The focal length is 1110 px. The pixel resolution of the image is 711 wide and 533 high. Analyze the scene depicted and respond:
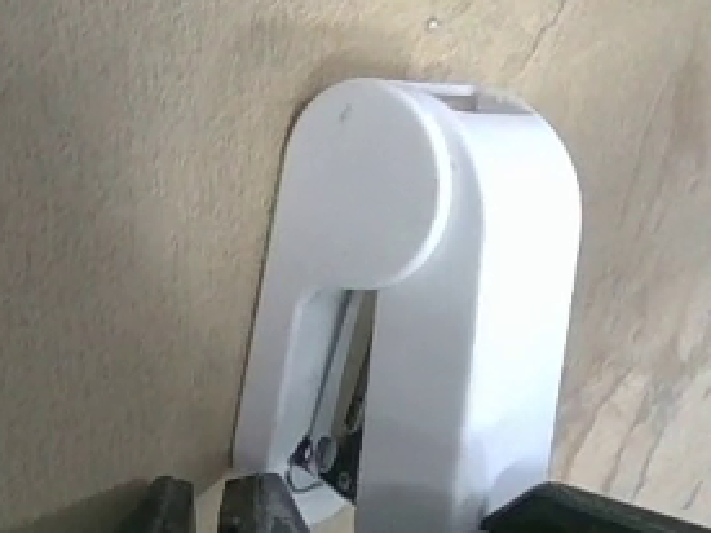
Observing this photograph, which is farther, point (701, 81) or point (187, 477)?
point (701, 81)

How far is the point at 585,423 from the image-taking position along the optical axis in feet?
0.809

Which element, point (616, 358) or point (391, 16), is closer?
point (391, 16)

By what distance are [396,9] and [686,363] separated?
160 millimetres

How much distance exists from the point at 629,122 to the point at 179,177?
0.112 metres

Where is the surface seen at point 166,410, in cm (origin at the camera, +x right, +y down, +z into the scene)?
(-2.5, 1.9, 14.4)

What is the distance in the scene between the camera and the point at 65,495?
0.444 ft

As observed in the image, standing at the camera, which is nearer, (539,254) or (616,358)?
(539,254)

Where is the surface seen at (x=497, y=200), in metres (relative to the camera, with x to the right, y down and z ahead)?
(0.016, -0.007, 0.130)

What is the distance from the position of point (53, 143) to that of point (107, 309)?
0.89 inches

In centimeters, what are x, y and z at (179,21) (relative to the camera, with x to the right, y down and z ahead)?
(-2.0, -2.8, 12.6)

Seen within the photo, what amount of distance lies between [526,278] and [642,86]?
0.096 metres

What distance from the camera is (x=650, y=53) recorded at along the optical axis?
0.215m

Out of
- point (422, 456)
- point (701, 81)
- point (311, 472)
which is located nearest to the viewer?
point (422, 456)

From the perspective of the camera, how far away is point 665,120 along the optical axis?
0.749 ft

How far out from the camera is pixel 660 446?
0.287m

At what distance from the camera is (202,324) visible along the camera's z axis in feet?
0.474

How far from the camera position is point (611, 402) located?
0.255m

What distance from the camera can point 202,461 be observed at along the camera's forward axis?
153 millimetres

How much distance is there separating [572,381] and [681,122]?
0.058 meters

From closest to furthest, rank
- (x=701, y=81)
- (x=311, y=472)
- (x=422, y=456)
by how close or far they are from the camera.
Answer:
(x=422, y=456)
(x=311, y=472)
(x=701, y=81)

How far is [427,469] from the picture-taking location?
13.6 centimetres

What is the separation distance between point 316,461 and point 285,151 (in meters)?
0.044
